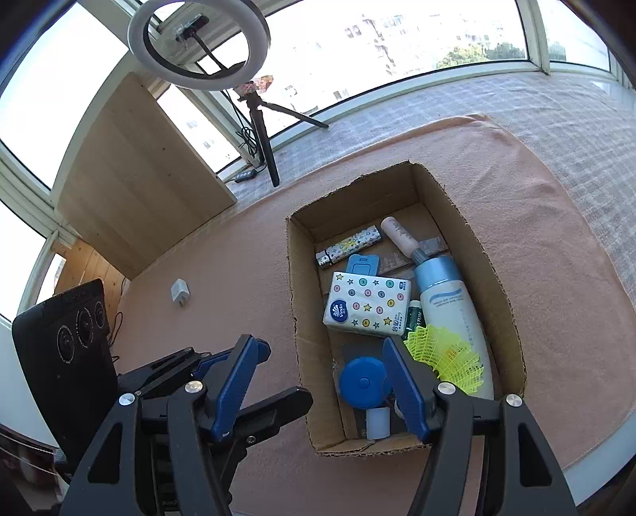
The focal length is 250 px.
Assuming the shuttlecock and the white charger plug were identical in real size, which would cover fewer pixels, the shuttlecock or the white charger plug?
the white charger plug

If the camera had to face away from the white charger plug, which way would it rotate, right or left?
right

If the image were flipped left-to-right, on which side of the white tissue pack would the white charger plug be, left or right?
right

If you swept your eyes up from the bottom edge of the picture, which of the white tissue pack or the small white cylinder @ (378, 423) would you come to first?
the small white cylinder

A person stands in front of the camera, facing it. Which of their hands, right or left, is farther from the pale blue cap @ (437, 271)?
right

